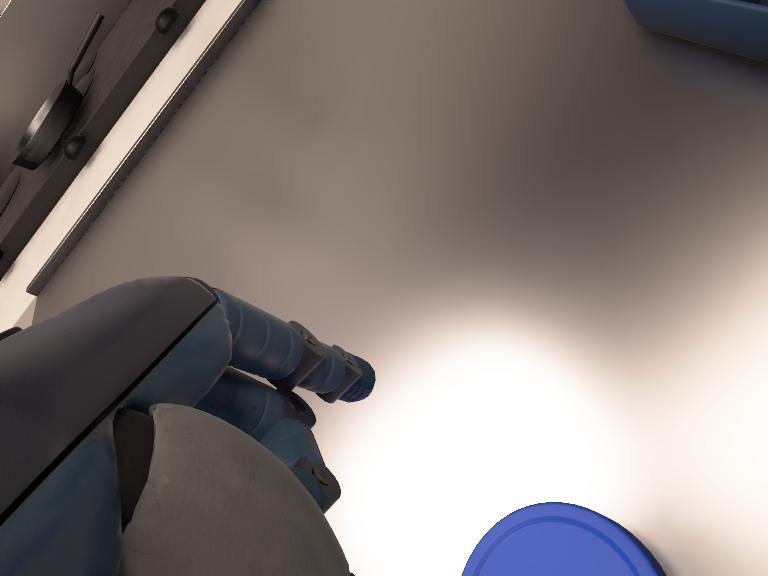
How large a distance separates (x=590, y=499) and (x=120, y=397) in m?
0.186

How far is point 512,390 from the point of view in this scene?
260 mm

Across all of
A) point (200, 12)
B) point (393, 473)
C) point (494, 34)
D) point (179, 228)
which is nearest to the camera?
point (393, 473)

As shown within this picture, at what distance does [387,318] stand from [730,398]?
0.596 feet

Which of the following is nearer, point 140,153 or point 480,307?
point 480,307

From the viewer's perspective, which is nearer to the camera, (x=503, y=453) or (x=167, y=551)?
(x=167, y=551)

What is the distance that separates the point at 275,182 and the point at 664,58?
337 mm

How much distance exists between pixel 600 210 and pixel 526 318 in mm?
59

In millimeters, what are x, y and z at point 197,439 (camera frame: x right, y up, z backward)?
(-24, -19, -77)

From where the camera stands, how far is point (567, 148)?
304 mm

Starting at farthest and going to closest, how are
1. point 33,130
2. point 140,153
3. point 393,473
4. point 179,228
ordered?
point 33,130
point 140,153
point 179,228
point 393,473

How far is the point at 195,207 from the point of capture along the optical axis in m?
0.648

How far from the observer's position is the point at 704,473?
0.638 feet

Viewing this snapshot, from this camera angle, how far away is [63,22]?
221.2 cm

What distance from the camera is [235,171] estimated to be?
61.4cm

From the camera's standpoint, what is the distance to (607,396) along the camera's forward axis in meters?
0.229

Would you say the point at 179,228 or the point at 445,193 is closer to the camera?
the point at 445,193

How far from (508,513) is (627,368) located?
0.073 m

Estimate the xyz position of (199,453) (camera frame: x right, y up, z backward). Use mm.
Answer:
(-23, -21, -76)

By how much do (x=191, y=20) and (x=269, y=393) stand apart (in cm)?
166.5

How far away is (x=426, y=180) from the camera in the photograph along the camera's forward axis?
0.376m

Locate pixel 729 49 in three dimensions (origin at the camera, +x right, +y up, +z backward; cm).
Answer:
(14.7, 10.2, -25.6)

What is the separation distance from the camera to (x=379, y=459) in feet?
0.968
